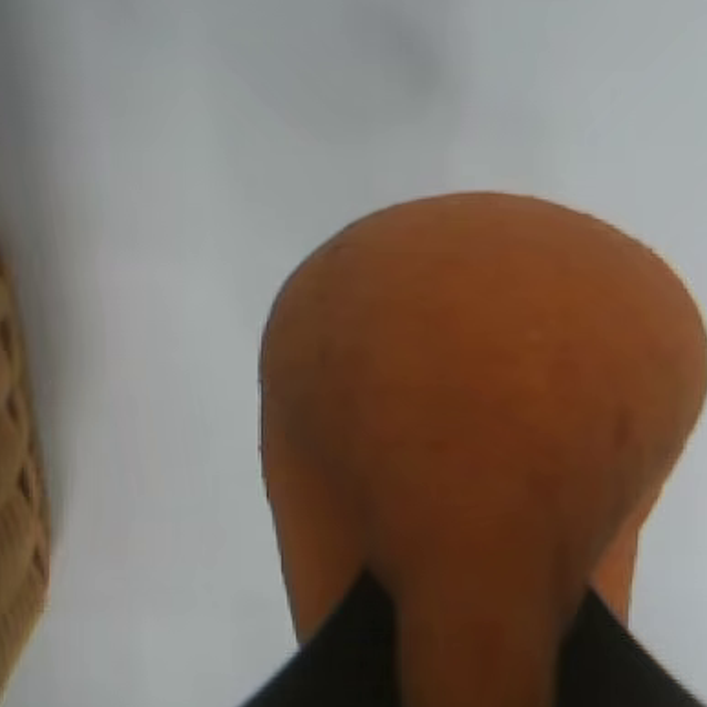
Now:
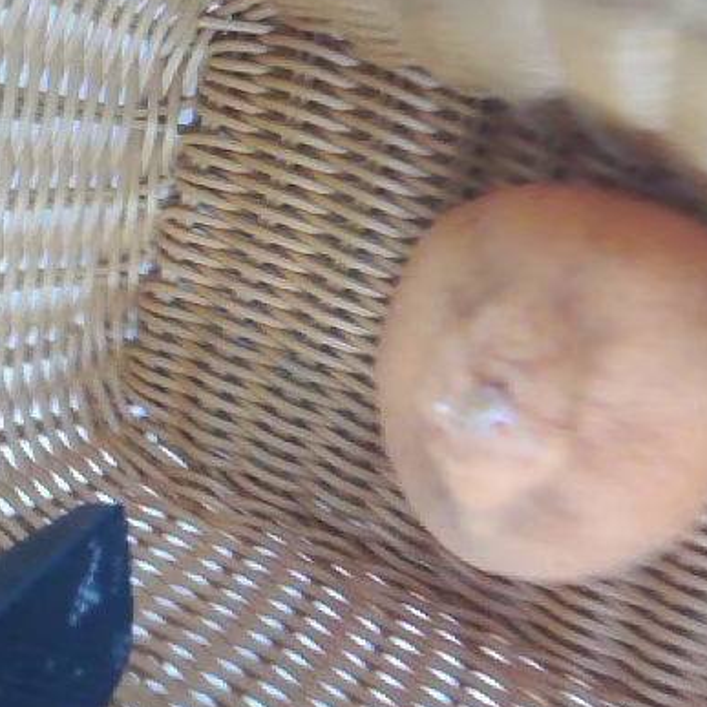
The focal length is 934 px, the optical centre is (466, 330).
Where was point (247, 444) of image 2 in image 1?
out of view
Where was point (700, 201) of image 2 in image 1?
out of view
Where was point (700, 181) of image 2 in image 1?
out of view
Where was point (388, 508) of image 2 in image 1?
out of view
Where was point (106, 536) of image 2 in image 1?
on the gripper
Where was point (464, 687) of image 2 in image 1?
out of view
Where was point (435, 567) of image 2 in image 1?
out of view
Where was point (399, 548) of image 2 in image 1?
out of view
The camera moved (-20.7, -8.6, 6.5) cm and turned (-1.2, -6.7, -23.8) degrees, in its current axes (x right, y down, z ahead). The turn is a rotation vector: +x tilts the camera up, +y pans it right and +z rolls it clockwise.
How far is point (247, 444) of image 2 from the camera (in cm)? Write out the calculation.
In image 1: out of view, so can't triangulate
Estimated depth ~ 26.2 cm
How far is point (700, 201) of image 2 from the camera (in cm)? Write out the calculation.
In image 1: out of view, so can't triangulate
Estimated depth ~ 21.6 cm
